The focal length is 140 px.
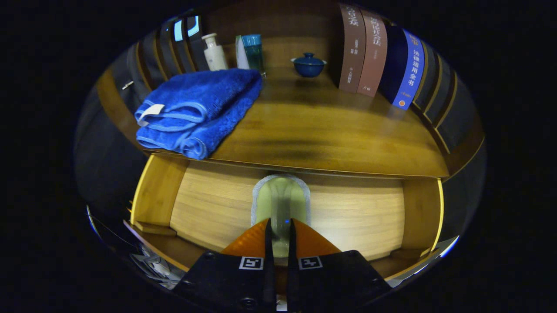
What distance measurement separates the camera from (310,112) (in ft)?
0.613

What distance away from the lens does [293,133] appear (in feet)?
0.544

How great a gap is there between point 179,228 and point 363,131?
0.364m

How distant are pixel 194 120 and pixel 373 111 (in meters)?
0.257

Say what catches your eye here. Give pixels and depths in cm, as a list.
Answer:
- open drawer (209, 208): 21.8 cm

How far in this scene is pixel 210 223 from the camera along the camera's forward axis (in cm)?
20.2

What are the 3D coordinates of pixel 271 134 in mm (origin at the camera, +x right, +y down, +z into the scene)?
(-13, -37, 167)

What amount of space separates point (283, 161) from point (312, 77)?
246 mm

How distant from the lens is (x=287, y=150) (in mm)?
152

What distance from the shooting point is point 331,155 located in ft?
0.477

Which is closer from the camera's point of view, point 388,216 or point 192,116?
point 192,116

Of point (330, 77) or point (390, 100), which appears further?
point (330, 77)

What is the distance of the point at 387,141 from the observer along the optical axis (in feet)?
0.497

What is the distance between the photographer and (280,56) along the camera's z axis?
0.274 meters

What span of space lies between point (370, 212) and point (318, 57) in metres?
0.410

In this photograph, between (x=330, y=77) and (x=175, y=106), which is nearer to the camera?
(x=175, y=106)

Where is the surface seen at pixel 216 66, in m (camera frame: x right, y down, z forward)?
(-0.145, -0.242, 0.218)

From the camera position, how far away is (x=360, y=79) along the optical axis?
0.606ft
